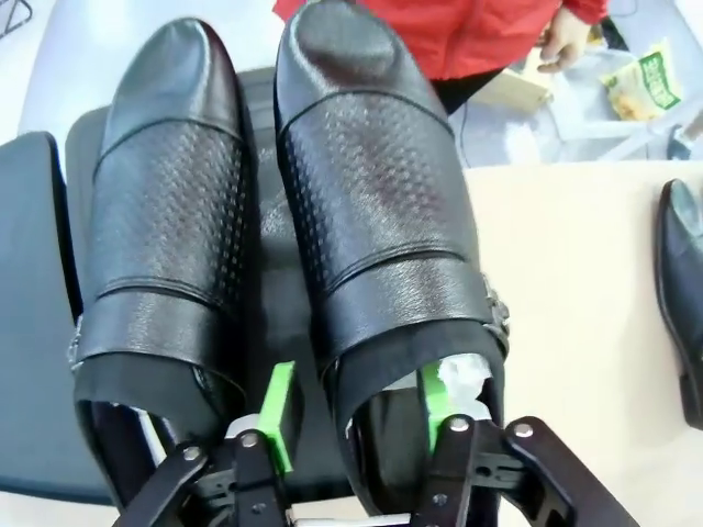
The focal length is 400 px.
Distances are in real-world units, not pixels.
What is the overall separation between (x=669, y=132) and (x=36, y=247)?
2040 mm

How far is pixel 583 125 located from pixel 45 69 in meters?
2.297

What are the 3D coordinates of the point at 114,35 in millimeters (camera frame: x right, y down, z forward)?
(-1019, -1000, 1275)

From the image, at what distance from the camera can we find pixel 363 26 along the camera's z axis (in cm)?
16.3

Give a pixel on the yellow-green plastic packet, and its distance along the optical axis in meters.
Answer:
(643,82), 1.137 meters

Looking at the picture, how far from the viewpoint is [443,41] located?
40.2 cm

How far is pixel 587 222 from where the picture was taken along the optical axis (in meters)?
0.323

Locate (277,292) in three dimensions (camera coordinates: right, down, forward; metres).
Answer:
(-0.040, 0.012, 0.208)

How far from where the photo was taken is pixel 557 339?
307 mm

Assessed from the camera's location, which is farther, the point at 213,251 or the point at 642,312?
the point at 642,312

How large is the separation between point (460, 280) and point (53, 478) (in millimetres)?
310

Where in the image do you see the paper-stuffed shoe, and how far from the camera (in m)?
(374, 220), 0.138 m

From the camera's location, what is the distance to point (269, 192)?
0.660ft

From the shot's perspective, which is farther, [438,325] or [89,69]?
[89,69]

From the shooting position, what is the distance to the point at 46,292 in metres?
0.192

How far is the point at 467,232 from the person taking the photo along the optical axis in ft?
0.477

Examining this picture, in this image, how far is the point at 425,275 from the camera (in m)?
0.129

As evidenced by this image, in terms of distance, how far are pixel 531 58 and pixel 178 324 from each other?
1.402m
